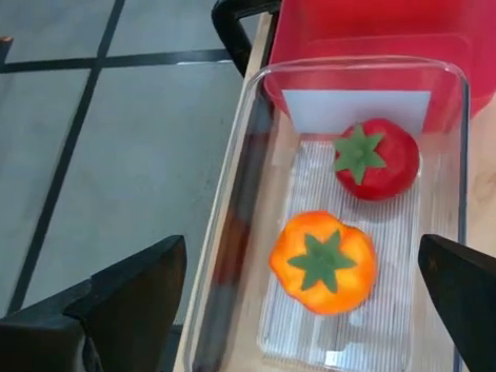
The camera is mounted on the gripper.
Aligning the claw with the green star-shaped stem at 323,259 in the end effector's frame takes 27 millimetres right and 72 millimetres down.
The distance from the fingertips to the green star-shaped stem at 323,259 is 139 millimetres.
